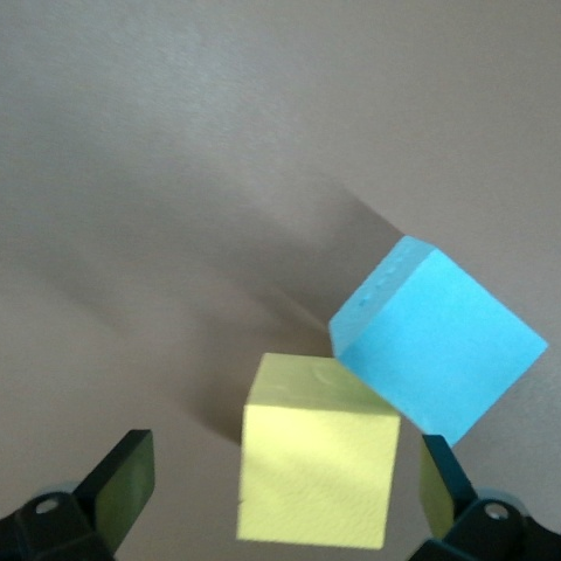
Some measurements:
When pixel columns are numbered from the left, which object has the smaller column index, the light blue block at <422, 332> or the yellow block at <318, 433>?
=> the yellow block
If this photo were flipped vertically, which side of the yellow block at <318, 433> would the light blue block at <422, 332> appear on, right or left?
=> right
